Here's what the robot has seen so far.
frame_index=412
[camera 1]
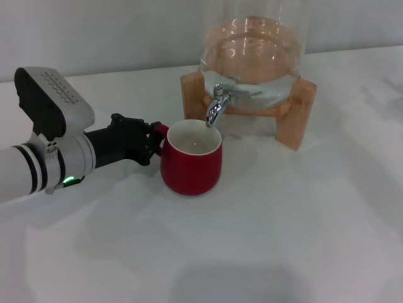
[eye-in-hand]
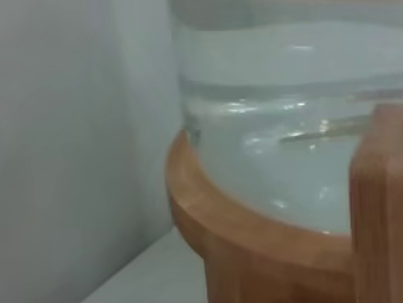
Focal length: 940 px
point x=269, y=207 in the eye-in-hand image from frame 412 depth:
9.7in
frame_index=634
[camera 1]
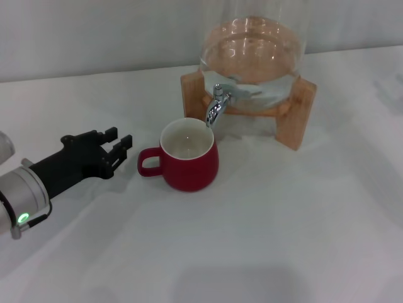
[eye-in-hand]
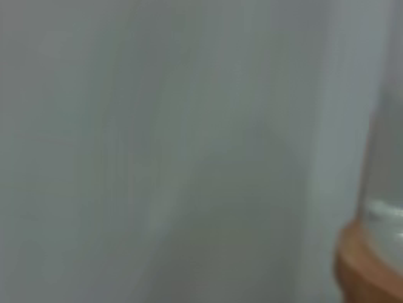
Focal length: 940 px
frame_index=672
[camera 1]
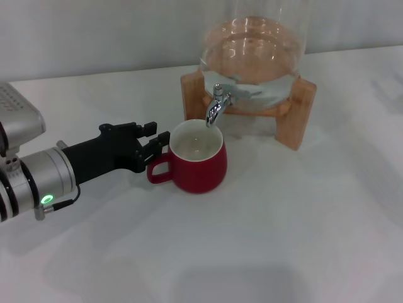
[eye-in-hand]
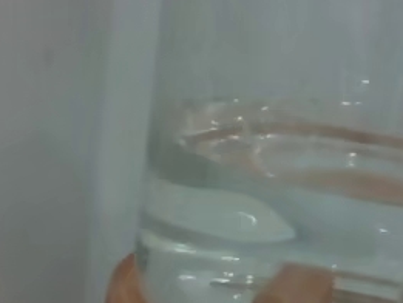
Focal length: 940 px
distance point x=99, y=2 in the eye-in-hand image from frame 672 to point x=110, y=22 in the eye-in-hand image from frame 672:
0.5in
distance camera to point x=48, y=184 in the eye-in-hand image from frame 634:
15.5in
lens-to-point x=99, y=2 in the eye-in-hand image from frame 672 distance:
17.4in
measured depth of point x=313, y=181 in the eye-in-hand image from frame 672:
10.7in
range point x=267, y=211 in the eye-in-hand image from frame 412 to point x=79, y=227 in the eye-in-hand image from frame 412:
7.3in
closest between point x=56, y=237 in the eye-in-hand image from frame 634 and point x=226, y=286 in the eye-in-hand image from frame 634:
point x=56, y=237 in the eye-in-hand image from frame 634
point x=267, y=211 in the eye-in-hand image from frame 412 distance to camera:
9.6in
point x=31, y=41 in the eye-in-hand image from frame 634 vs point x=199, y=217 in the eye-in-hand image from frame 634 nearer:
point x=31, y=41 in the eye-in-hand image from frame 634
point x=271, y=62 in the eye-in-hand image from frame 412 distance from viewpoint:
9.2in
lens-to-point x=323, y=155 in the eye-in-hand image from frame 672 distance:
11.3in
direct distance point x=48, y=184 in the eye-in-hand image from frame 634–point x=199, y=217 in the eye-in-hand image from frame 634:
3.8in
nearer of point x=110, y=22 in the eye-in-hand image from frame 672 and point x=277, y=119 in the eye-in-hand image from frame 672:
point x=277, y=119 in the eye-in-hand image from frame 672
